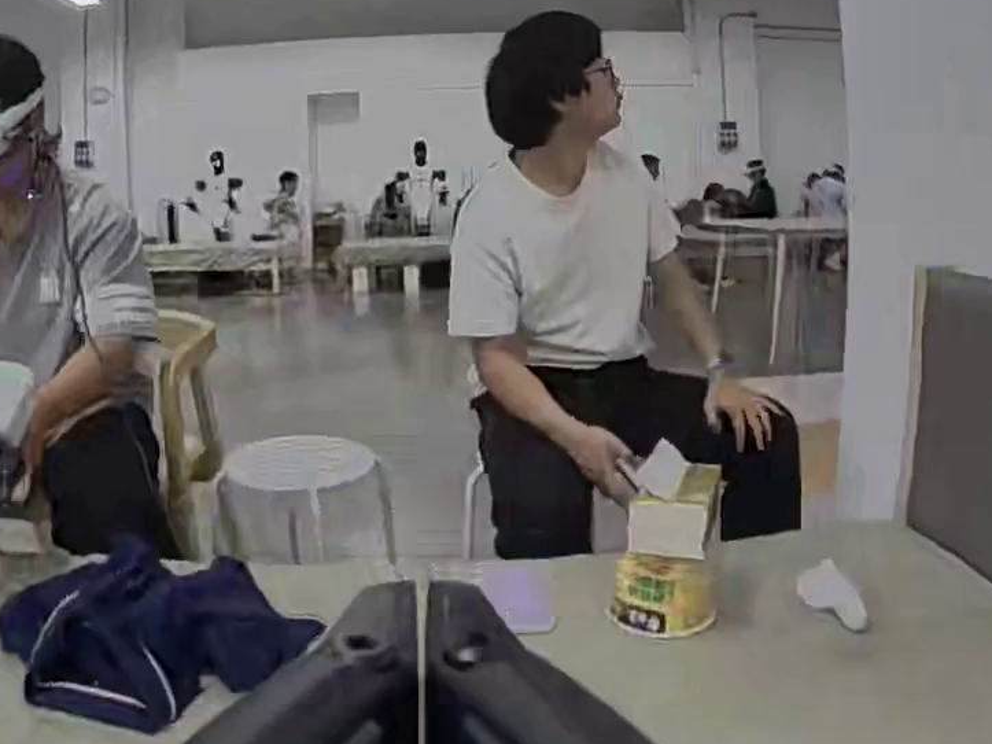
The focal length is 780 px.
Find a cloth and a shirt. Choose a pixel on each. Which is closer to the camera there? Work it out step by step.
Cloth: at (120, 641), depth ~ 68.7 cm
Shirt: at (549, 276), depth ~ 144.6 cm
Depths: 68.7 < 144.6
Answer: cloth
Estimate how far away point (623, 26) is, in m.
9.28
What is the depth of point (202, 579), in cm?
81.2
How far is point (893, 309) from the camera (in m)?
1.27
